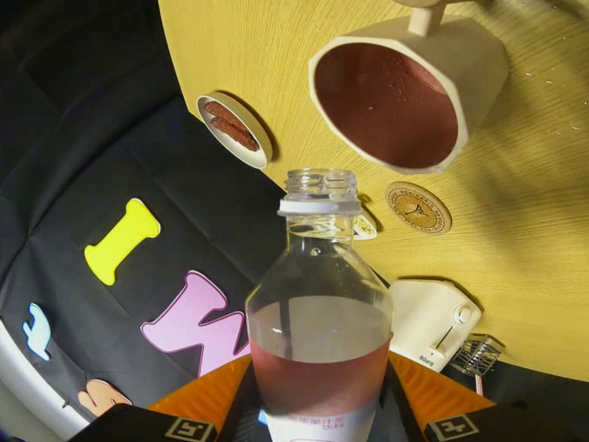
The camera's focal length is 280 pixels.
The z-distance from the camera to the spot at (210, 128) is 24.5 in.
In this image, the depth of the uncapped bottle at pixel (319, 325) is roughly 3.6 in.
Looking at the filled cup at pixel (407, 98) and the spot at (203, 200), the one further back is the spot at (203, 200).
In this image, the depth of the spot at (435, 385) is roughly 3.5 in.
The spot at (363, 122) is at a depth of 6.6 in.
